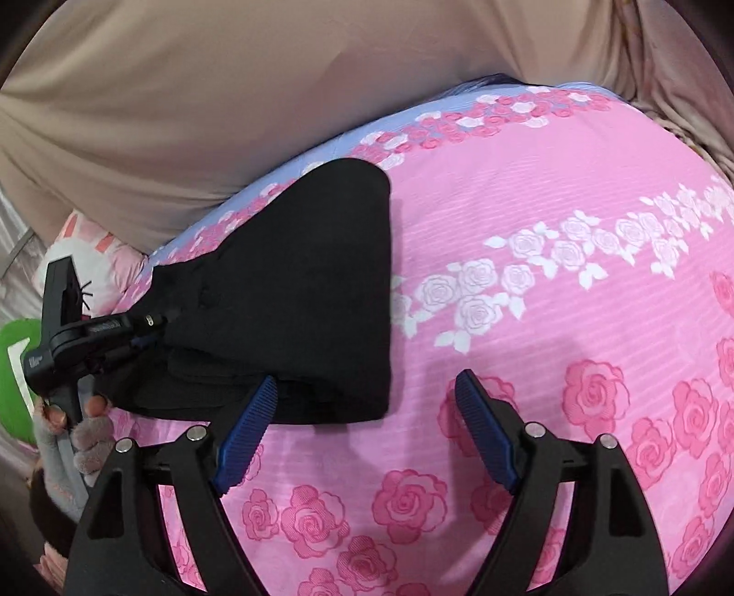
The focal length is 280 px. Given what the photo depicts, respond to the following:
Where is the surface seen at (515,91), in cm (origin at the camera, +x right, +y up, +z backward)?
(23.6, 32.7, -30.6)

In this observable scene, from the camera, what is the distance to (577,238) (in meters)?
0.146

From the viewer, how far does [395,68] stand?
32.7 cm

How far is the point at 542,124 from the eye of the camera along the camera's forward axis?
241 millimetres

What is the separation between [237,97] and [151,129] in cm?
17.9

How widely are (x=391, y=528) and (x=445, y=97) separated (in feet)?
1.793

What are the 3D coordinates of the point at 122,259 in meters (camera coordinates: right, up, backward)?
(-0.723, 0.123, -0.609)

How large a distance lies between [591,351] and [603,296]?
36 mm

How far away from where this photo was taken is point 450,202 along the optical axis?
219 mm

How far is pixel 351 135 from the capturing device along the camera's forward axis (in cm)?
42.5

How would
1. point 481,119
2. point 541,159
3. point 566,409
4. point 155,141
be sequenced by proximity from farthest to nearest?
point 155,141, point 481,119, point 541,159, point 566,409

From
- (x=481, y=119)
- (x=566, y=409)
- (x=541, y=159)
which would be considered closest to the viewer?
(x=566, y=409)

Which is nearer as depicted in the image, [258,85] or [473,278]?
[473,278]

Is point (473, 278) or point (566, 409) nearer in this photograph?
point (566, 409)

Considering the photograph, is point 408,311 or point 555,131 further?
point 555,131

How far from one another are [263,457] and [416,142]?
0.372 m

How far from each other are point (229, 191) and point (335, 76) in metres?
0.329

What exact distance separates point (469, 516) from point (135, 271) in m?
0.933

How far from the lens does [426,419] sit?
128mm

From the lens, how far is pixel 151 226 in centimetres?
57.0

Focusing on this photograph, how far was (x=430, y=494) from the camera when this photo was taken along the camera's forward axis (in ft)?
0.340

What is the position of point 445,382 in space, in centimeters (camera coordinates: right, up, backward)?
(4.1, -4.2, -13.6)

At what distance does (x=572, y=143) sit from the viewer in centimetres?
20.0
